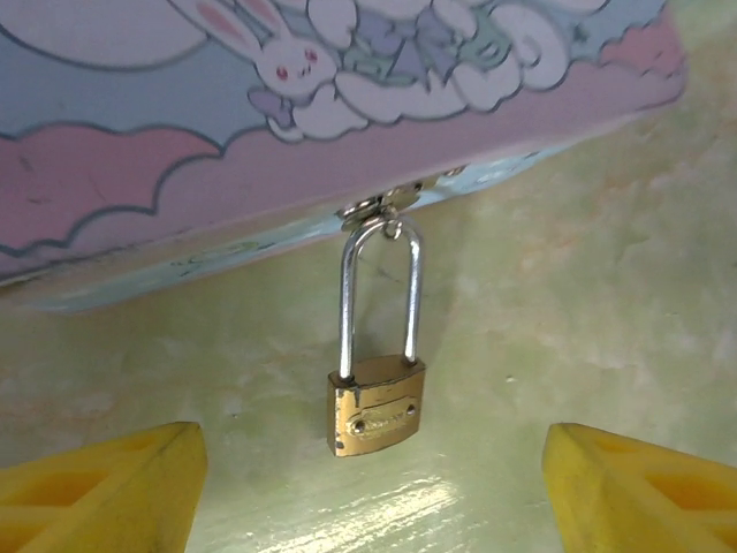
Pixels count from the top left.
How far off is pixel 451,398 from whoever took this picture?
1. 32.9 centimeters
2. 66.2 centimeters
3. 133.3 centimeters
4. 16.3 centimeters
4. 16.3 centimeters

the depth at pixel 473,482?
1. 25.1 centimeters
2. 16.2 centimeters
2. 16.2 centimeters

closer to camera: pixel 709,436 or pixel 297,204?
1. pixel 709,436
2. pixel 297,204
2. pixel 297,204

What's the range from the camera to pixel 154,436?
1. 4.5 centimeters
2. 8.3 centimeters
3. 2.5 centimeters
4. 1.3 centimeters
2. 8.3 centimeters

how far away is pixel 519,408 from the camera in this shot
1. 7.1 centimeters
2. 17.5 centimeters
3. 27.3 centimeters
4. 11.1 centimeters
2. 17.5 centimeters

From this vantage point, how far off is pixel 357,331?
1. 15.3 centimeters
2. 6.0 centimeters
3. 9.6 centimeters
4. 3.8 centimeters
1. 15.3 centimeters

